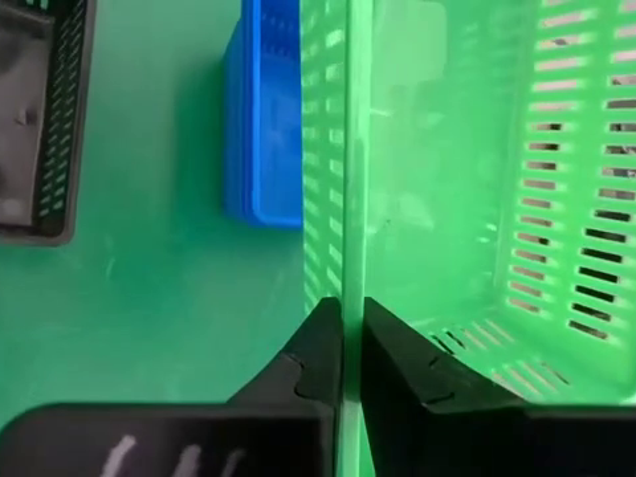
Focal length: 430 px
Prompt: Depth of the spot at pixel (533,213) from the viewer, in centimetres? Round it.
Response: 18

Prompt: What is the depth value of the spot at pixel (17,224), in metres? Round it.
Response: 0.23

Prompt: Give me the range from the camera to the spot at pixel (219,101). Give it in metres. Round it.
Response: 0.32

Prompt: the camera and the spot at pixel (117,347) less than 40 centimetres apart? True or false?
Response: True.

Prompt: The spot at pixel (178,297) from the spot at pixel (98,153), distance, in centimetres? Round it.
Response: 10

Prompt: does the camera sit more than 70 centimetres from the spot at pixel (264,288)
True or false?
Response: False.

